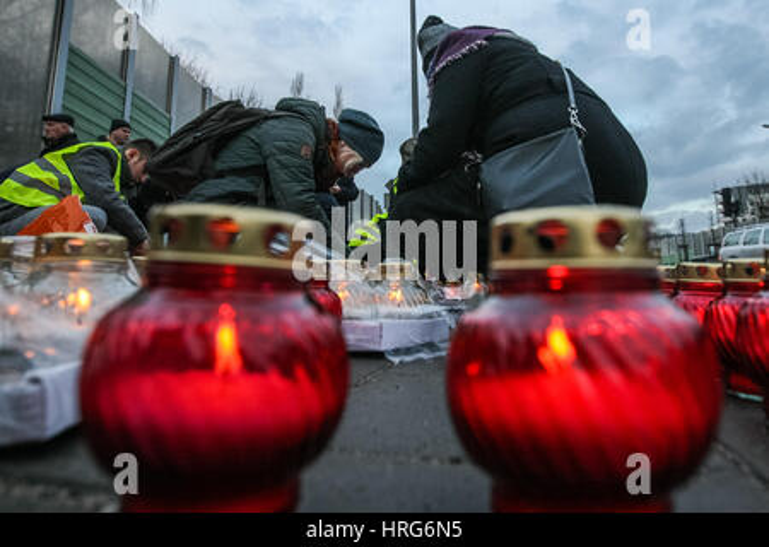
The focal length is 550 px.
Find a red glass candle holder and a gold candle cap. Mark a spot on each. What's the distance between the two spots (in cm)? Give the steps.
Red glass candle holder: at (214, 370), depth ≈ 23.6 cm
Gold candle cap: at (571, 238), depth ≈ 24.6 cm
Offset across the image ≈ 16.8 cm
Depth offset = 24.6 − 23.6 = 1.0 cm
Straight-line distance = √(offset across the image² + depth offset²) = √(16.8² + 1.0²) = 16.8 cm
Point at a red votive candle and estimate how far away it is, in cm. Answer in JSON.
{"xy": [581, 368], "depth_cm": 23.7}
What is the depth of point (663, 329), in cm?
24.1
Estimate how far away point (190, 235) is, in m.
0.246
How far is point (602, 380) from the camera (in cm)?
23.6
